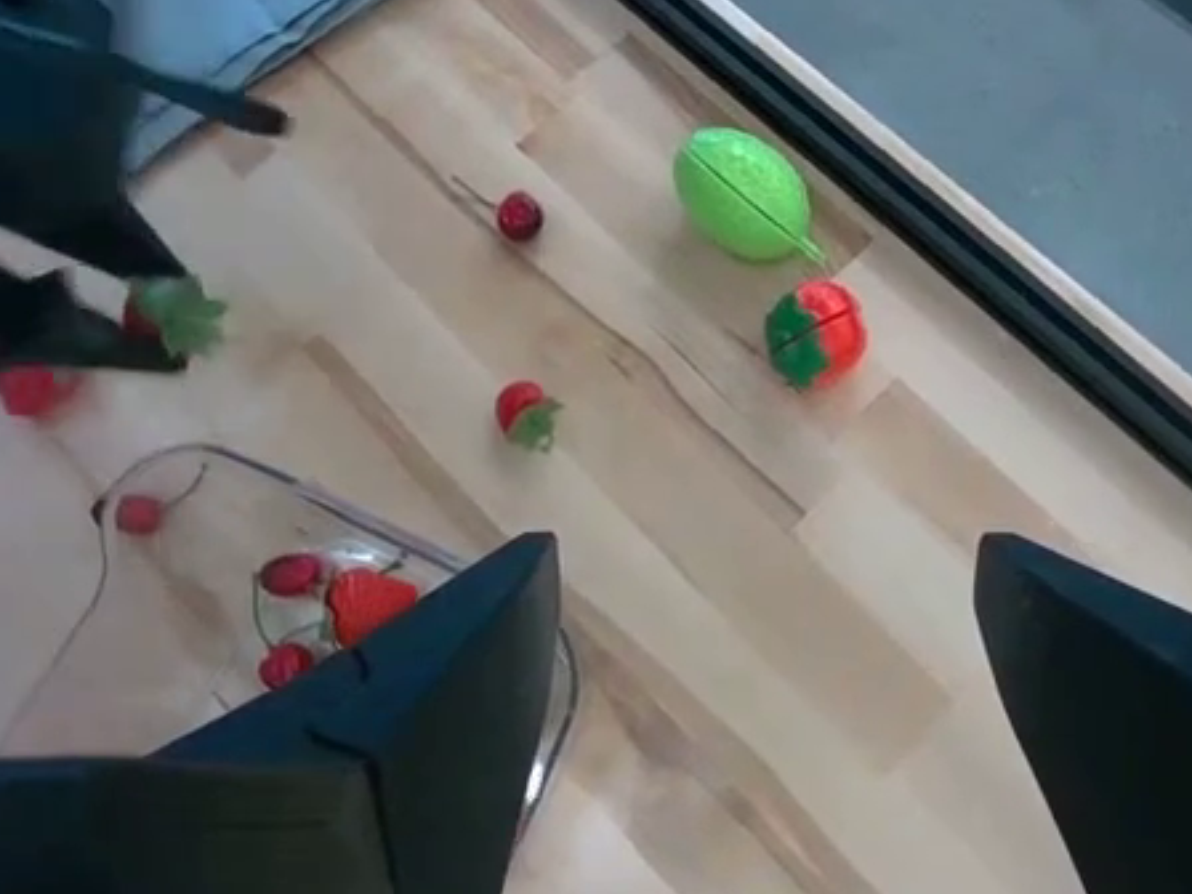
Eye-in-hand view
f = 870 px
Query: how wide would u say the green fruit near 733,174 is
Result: 5.7 centimetres
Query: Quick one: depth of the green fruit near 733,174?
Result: 37.9 centimetres
